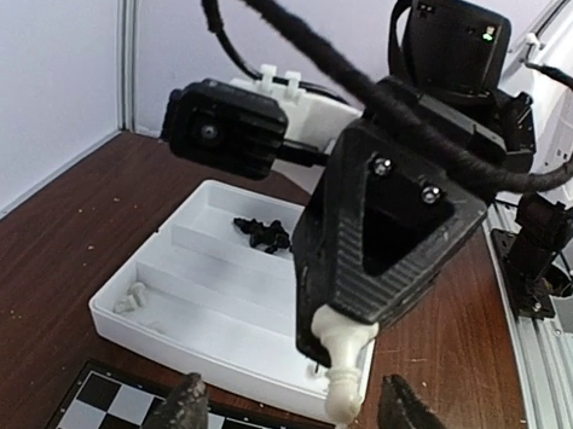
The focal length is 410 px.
From the fingertips, how far forward (along the gripper axis) is the white tray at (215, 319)? I need it in centimetres. Roughly is fine. Just the number.
=> 25
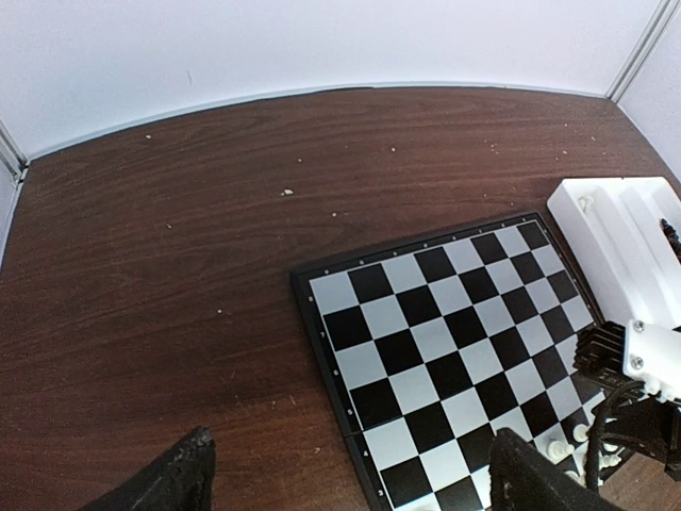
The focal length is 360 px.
From the fingertips, how far forward (along the gripper axis) is the board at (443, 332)? I need it in centimetres. Roughly is fine. Just the number.
=> 17
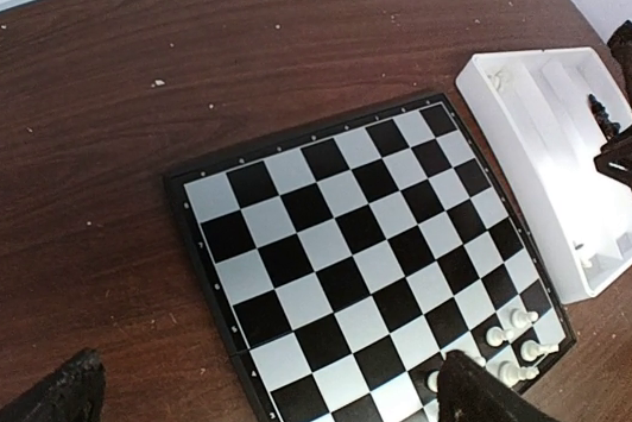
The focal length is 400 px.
From the fingertips, how far forward (along the gripper axis) is the white tray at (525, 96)? I need it in centimetres. Roughly is fine. Just the number.
=> 33
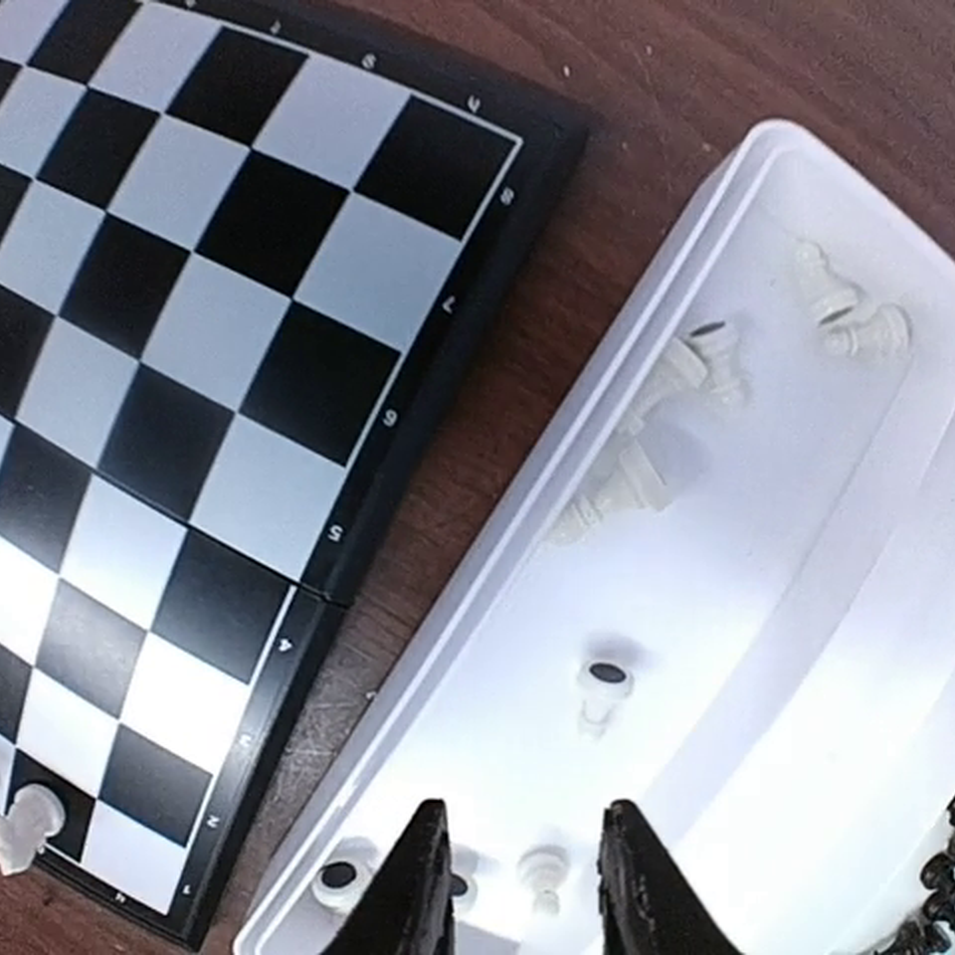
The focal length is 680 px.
From the fingertips, how far forward (along the gripper axis) is the small white plastic pawn at (884, 333)? I need it in centimetres. Roughly is fine. Just the number.
=> 11
